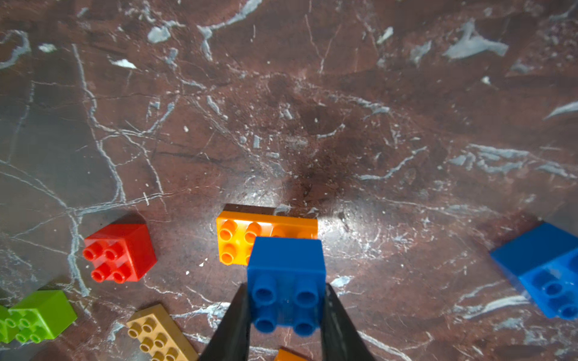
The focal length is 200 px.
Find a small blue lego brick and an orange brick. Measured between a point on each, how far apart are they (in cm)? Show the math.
Small blue lego brick: pixel (286, 269), depth ≈ 8.1 cm
Orange brick: pixel (239, 227), depth ≈ 12.8 cm
Offset in the image plane ≈ 2.9 cm
Depth offset = 12.8 - 8.1 = 4.7 cm
Distance = √(offset in the image plane² + depth offset²) = √(2.9² + 4.7²) = 5.5 cm
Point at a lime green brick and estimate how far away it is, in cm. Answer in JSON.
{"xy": [43, 315], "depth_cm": 16.9}
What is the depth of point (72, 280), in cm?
17.8
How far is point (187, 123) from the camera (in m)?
0.123
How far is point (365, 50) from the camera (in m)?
0.100
